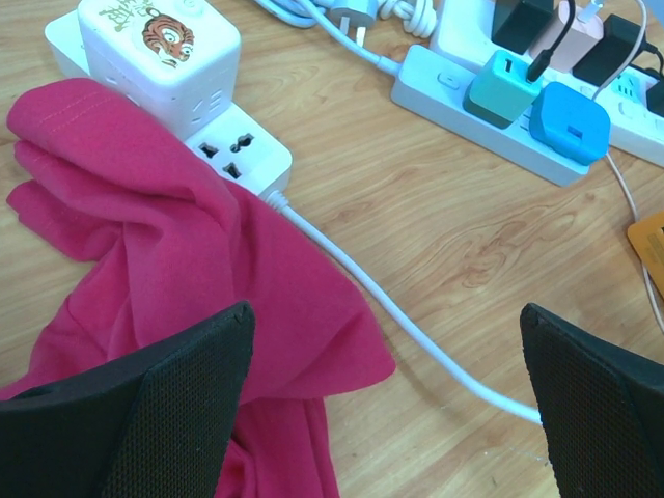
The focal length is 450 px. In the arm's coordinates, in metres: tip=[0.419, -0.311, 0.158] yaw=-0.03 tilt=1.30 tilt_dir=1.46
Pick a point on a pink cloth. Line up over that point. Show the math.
Pink cloth: pixel (127, 202)
Spot straight below the gripper: (333, 357)
Offset right in the picture ≈ -0.105 m
Offset up in the picture ≈ 0.057 m
Picture right, in the arm's axes = (cos(yaw), sin(yaw)) = (cos(-0.03), sin(-0.03)) = (1.000, -0.030)
Picture up, in the arm's axes = (-sin(yaw), cos(yaw)) = (0.030, 1.000)
Move = offset right × picture right + offset up × picture up = -0.105 × (1.000, -0.030) + 0.057 × (0.030, 1.000) = (-0.103, 0.060) m
New position = tip + move = (0.419, -0.311) + (-0.103, 0.060) = (0.316, -0.251) m
Length of the move = √((-0.103)² + 0.060²) = 0.119 m
Already lined up (within 0.02 m)? 0.119 ≥ 0.02, so no
